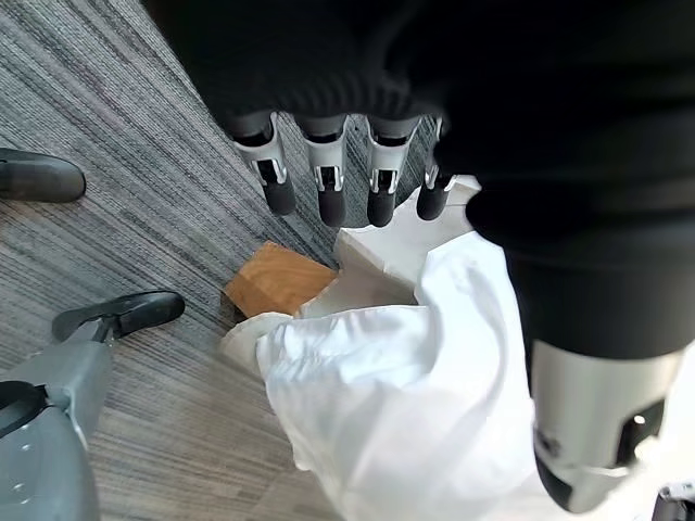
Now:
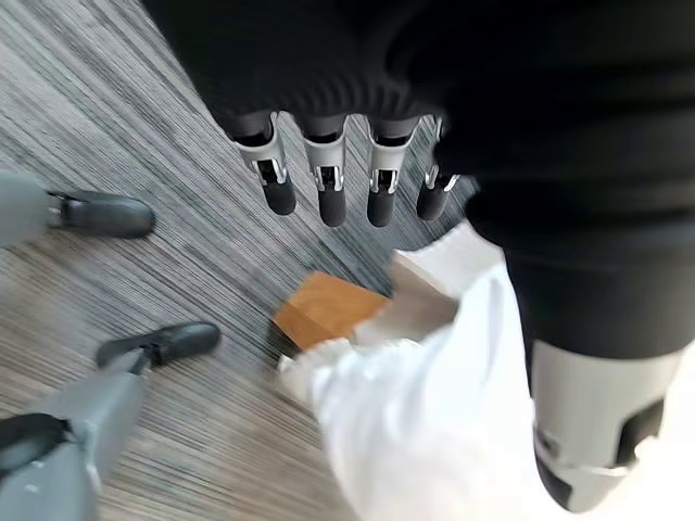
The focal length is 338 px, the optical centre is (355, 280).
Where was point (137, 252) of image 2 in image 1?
[67, 217]
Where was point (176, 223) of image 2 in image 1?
[109, 185]
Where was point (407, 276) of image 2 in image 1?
[350, 253]
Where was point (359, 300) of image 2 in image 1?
[310, 273]
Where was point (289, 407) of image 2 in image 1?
[244, 376]
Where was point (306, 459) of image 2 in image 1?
[263, 425]
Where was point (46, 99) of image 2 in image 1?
out of view
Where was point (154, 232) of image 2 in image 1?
[85, 196]
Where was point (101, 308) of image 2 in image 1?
[30, 279]
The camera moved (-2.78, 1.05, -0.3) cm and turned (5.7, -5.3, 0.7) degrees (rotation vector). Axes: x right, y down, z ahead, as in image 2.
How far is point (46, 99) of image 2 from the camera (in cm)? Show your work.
Match in image 1: out of view, so can't triangulate
Estimated depth ≈ 46.8 cm
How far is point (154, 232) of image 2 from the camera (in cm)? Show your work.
Match in image 1: (85, 196)
Lens distortion: small
Corrected for the turn = (85, 196) rotated by (-5.7, 5.3, -0.7) degrees = (136, 238)
Shift in x = 136 − 154 = -18 px
Pixels from centre = 136 − 355 = -219 px
Depth = (focal length × move right − pixels from centre × move ahead) / shift = (338 × (-2.78) − (-219) × (-0.3)) / (-18) = (-939.64 − 65.7) / (-18) = -1005.34 / (-18) = 55.9 cm
